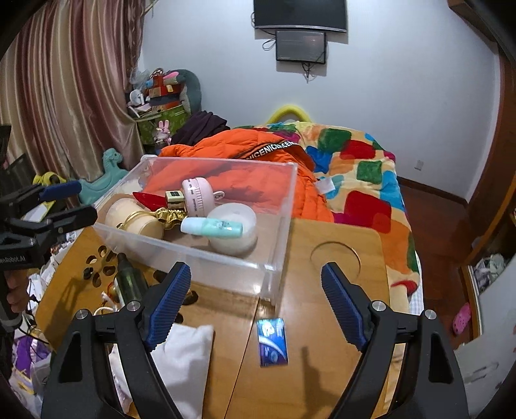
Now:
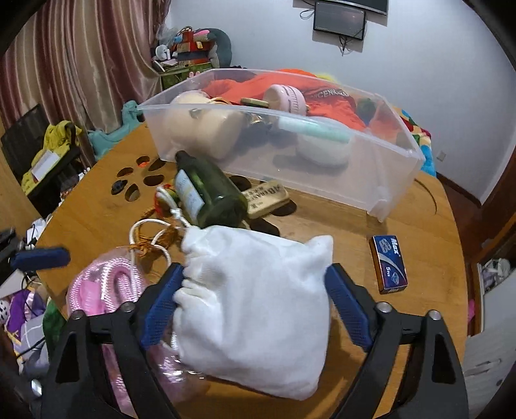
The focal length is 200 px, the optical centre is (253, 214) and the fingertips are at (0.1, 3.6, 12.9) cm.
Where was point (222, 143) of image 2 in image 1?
[144, 248]
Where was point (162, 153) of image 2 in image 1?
[112, 249]
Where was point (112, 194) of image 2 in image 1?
[84, 279]
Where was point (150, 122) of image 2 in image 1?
[96, 231]
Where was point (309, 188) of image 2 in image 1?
[209, 281]
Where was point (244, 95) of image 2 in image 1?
[168, 188]
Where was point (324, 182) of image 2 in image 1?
[222, 274]
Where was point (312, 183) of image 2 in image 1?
[212, 276]
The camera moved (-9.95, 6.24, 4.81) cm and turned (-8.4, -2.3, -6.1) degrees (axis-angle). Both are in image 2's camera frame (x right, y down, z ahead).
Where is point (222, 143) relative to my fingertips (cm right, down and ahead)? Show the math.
Same point in image 1: (144, 248)
Lens distortion: too large to triangulate
Depth ≈ 16.5 cm
Right of the camera ≈ -2.8 cm
Down from the camera ≈ -6.1 cm
Offset = (right, down, depth) − fingertips = (-2.8, -6.1, 16.5) − (0.1, 3.6, 12.9) = (-2.9, -9.7, 3.6) cm
Would closing now pinch that exact spot? no
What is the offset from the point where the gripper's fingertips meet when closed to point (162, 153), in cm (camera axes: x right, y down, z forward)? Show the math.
Same point in image 1: (112, 249)
Lens distortion: too large to triangulate
Depth ≈ 20.3 cm
Right of the camera ≈ -10.4 cm
Down from the camera ≈ -6.8 cm
Offset = (right, down, depth) − fingertips = (-10.4, -6.8, 20.3) − (0.1, 3.6, 12.9) = (-10.5, -10.4, 7.4) cm
Would closing now pinch that exact spot? no
